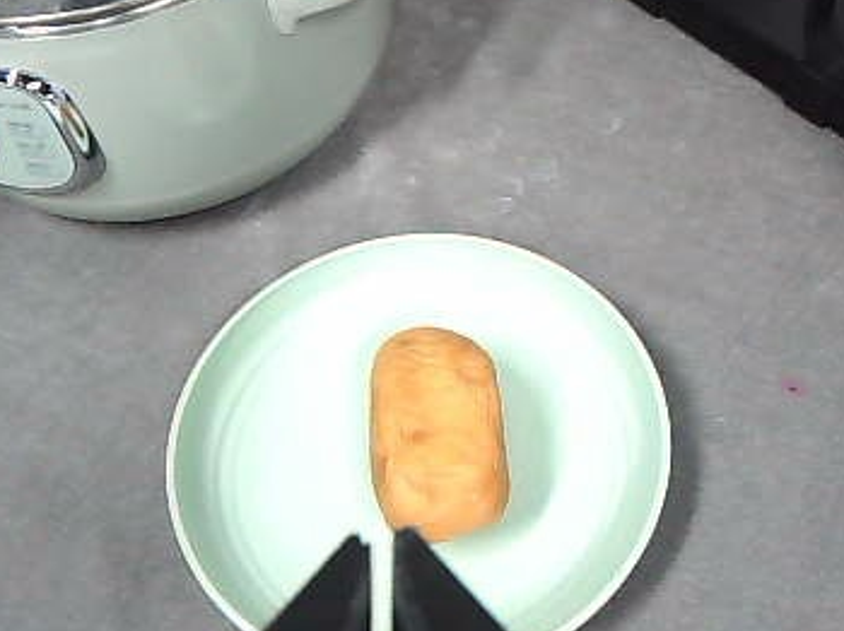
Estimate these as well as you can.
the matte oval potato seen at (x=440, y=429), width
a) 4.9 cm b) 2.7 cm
a) 4.9 cm

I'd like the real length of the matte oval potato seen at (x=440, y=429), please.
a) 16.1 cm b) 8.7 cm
b) 8.7 cm

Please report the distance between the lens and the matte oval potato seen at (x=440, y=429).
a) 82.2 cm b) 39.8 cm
b) 39.8 cm

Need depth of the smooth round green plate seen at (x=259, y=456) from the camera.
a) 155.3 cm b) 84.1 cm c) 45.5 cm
c) 45.5 cm

